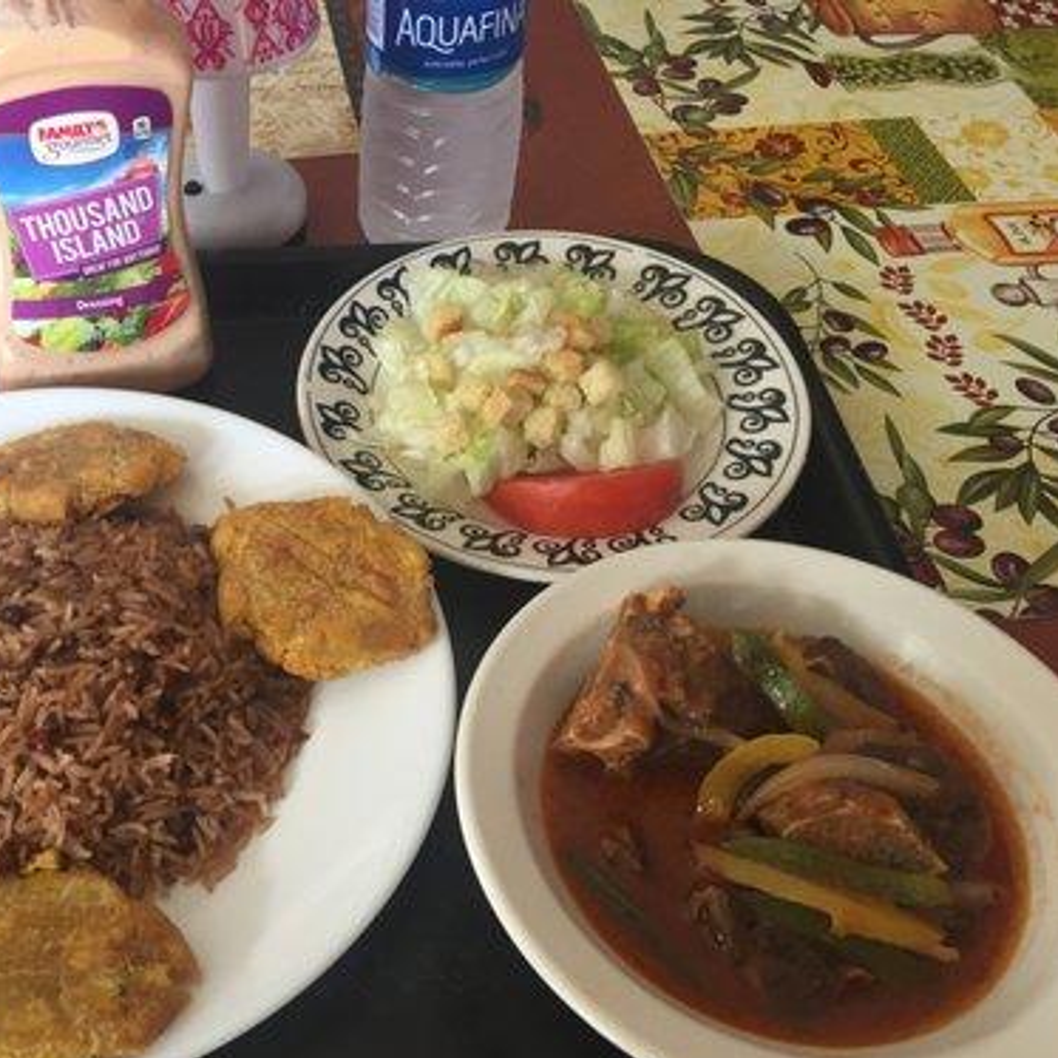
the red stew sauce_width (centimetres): 12.9
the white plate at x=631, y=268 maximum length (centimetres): 18.4
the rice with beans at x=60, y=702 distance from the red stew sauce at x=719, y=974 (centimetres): 21.2
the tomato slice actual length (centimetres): 6.6
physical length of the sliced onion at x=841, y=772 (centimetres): 5.3
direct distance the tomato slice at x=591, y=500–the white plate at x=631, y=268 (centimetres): 13.0
